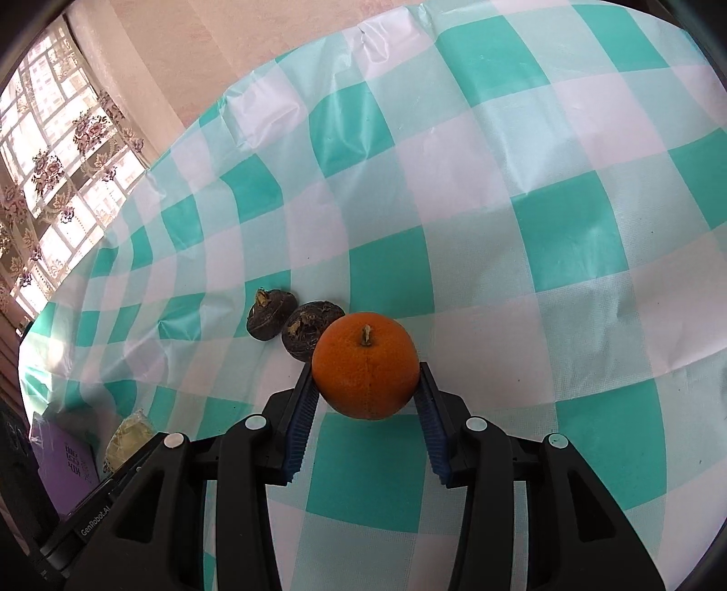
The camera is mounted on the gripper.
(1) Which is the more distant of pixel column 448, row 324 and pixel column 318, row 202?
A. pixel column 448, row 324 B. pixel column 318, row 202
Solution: B. pixel column 318, row 202
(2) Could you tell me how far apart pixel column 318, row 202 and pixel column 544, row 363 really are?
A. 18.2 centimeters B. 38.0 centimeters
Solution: A. 18.2 centimeters
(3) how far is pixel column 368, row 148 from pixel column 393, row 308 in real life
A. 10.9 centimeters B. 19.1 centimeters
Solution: A. 10.9 centimeters
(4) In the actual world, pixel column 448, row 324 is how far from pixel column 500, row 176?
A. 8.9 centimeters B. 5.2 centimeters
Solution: A. 8.9 centimeters
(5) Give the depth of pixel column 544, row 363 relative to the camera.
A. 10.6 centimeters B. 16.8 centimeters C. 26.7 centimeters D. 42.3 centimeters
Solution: A. 10.6 centimeters
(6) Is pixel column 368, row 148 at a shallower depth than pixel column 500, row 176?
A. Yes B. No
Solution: B. No
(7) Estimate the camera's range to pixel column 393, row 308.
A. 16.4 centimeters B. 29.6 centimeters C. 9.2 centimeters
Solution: A. 16.4 centimeters
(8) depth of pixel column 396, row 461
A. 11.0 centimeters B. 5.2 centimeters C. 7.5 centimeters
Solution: A. 11.0 centimeters
